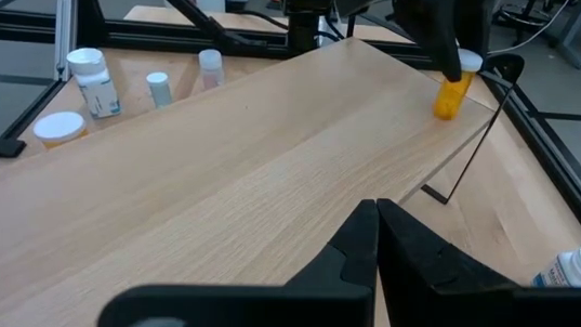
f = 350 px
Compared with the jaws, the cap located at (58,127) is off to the left.
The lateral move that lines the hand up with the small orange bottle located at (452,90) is 9 cm right.
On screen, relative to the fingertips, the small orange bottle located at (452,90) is higher.
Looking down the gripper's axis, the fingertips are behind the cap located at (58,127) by 26 cm.
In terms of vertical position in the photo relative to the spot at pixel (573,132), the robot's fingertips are further down.
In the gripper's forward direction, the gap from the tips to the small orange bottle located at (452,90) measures 21 cm.
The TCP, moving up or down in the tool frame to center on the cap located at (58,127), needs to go 5 cm down.
